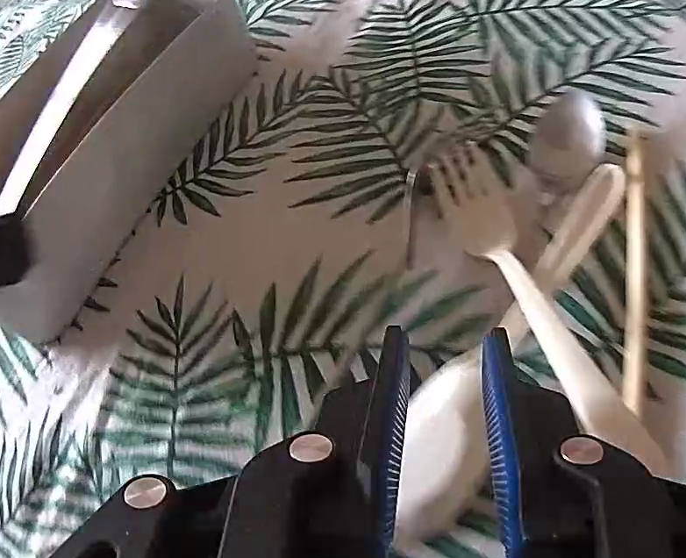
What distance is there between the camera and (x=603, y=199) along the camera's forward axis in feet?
0.612

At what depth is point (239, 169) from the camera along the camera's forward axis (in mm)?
251

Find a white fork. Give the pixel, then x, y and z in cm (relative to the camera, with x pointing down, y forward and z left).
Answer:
(475,183), at (-3.8, 20.9, -5.3)

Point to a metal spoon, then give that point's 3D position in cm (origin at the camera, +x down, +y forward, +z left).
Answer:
(572, 139), at (-5.4, 19.4, -8.9)

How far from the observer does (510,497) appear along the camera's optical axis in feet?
0.249

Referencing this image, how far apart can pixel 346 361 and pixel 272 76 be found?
0.564 feet

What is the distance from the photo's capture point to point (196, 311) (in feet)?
0.711

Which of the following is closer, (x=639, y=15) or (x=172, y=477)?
(x=172, y=477)

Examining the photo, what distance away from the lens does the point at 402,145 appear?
0.756 feet

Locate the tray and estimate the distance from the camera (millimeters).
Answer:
[142,148], 239 millimeters

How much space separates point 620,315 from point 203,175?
0.196 m

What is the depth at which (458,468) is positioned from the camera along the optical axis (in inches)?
5.74

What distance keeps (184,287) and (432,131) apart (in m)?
0.127

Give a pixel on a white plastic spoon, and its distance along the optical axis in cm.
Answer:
(440, 438), 15.0 cm

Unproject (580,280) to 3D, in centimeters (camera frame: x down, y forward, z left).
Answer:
(0.2, 17.7, -8.3)

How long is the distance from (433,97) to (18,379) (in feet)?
0.799

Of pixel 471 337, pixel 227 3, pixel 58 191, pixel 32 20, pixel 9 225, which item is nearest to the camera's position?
pixel 9 225

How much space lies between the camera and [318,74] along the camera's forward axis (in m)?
0.271

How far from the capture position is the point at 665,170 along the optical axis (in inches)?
7.34

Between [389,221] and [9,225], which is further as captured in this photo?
[389,221]

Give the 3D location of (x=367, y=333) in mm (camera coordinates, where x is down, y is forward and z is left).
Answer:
(19, 191, -8)
